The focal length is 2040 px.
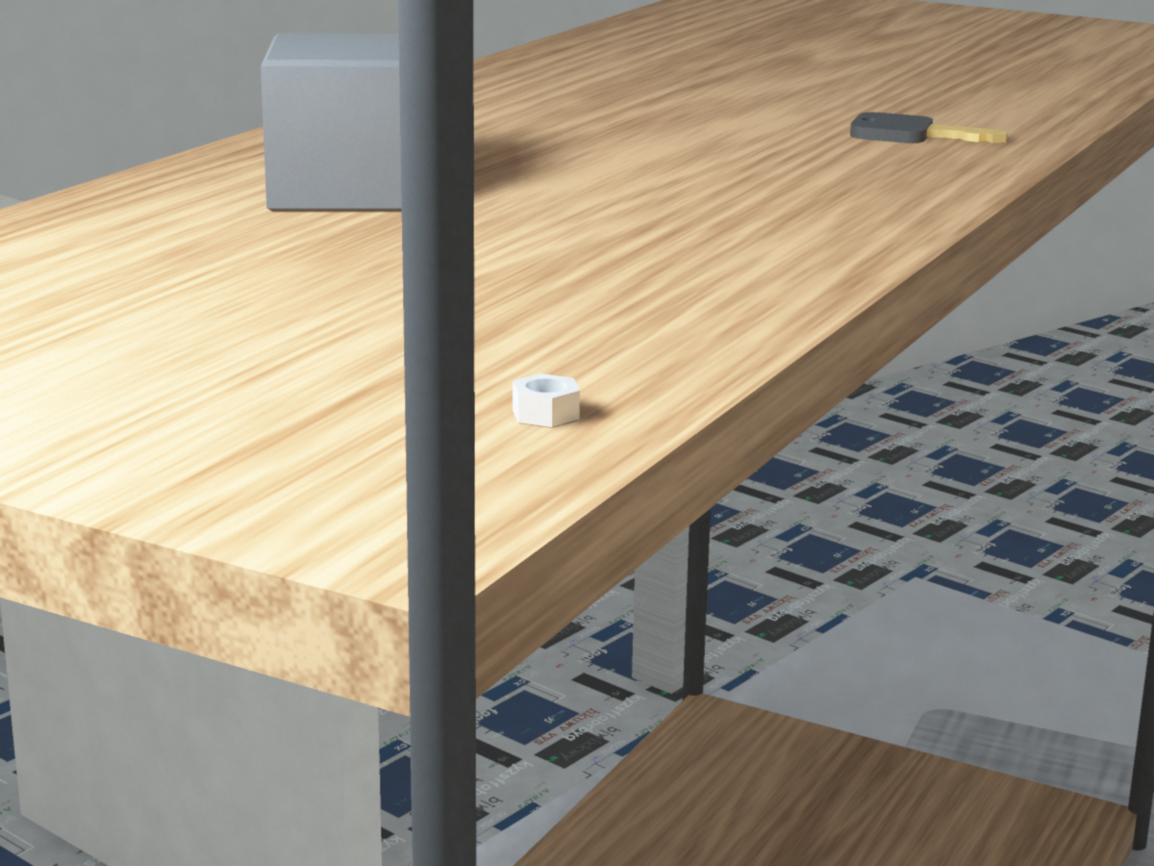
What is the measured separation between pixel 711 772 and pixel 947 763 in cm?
9.1

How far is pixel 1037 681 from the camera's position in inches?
34.39

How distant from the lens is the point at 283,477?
295mm

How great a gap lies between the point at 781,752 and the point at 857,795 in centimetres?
3.9

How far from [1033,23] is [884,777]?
286 millimetres

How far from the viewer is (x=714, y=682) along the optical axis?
9.160 ft

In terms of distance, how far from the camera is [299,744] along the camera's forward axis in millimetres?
2048

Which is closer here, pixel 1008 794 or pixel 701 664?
pixel 1008 794

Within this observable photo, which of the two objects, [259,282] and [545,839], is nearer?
[259,282]

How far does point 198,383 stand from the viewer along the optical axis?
13.04 inches

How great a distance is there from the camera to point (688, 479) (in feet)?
1.031

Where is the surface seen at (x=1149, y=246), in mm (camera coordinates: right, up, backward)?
(1224, 398, -4367)

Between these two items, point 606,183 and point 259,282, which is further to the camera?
point 606,183

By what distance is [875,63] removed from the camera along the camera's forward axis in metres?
0.589

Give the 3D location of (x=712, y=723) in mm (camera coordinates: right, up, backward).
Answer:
(53, -114, -805)

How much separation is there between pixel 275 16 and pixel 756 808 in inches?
92.48

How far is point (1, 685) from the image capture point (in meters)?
2.754
